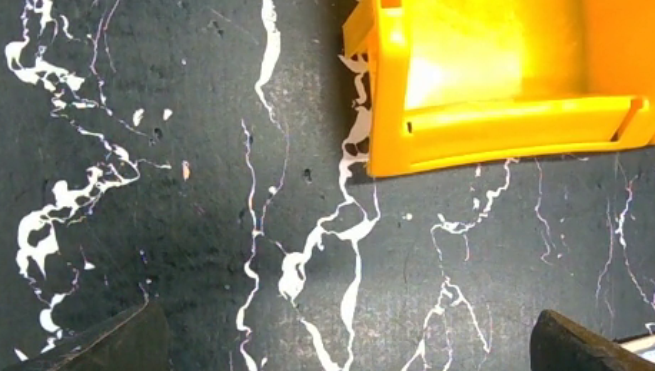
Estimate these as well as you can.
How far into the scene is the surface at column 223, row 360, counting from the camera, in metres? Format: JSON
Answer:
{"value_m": 0.27}
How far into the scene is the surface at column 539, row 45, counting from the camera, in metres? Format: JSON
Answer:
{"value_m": 0.28}
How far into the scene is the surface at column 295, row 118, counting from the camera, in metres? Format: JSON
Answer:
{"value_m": 0.27}
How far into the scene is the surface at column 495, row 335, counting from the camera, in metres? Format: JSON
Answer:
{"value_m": 0.28}
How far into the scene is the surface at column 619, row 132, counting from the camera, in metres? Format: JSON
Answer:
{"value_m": 0.25}
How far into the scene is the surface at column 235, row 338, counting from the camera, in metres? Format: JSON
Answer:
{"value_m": 0.27}
